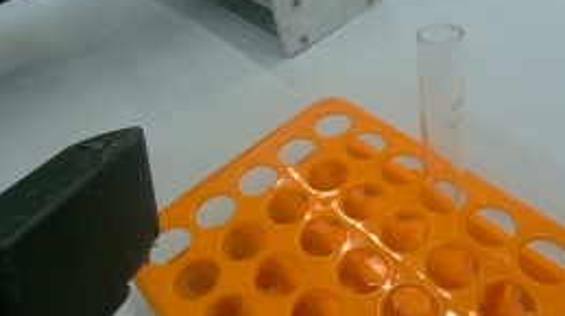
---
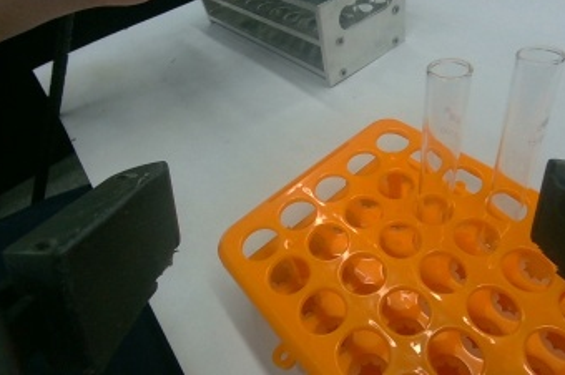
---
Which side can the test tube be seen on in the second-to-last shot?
Right
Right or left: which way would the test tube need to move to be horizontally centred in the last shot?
Left
